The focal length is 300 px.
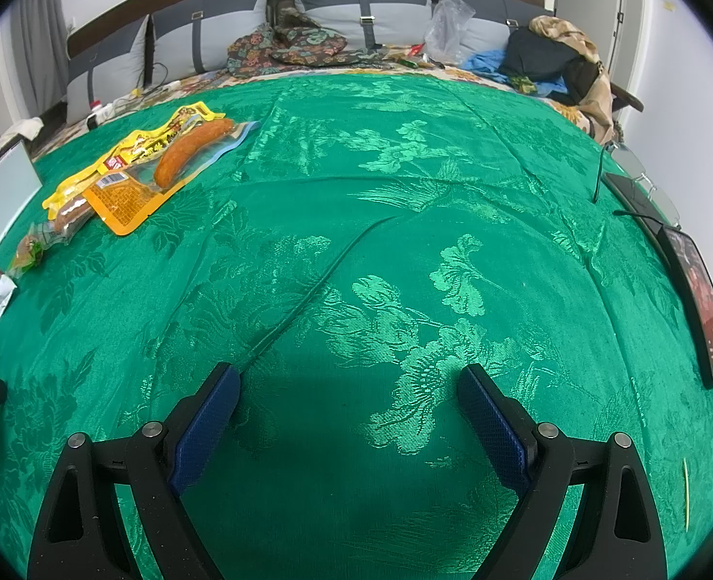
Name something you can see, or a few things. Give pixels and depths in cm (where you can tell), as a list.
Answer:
- sausage pack [156, 179]: 19.5 cm
- phone [700, 305]

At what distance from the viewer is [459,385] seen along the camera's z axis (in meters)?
0.112

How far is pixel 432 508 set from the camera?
0.086 metres

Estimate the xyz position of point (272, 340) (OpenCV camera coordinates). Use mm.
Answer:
(-37, 22, 127)

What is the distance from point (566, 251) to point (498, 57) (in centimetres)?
118.3

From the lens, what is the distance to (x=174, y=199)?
0.631 feet

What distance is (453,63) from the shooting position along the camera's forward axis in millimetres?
846

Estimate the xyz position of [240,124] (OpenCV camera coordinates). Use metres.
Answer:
(-0.115, -0.165, 0.250)

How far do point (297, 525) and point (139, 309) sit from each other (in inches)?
5.29

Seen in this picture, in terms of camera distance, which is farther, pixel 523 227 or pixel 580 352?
pixel 523 227

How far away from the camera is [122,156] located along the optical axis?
8.64 inches

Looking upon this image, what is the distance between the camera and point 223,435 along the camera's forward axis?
0.330 feet

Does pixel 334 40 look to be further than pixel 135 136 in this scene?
Yes

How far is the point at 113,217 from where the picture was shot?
0.170 metres

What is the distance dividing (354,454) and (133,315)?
0.135 m

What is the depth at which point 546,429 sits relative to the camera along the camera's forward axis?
0.068 m

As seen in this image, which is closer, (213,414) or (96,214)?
(213,414)

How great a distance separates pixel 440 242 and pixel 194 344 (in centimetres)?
14.0
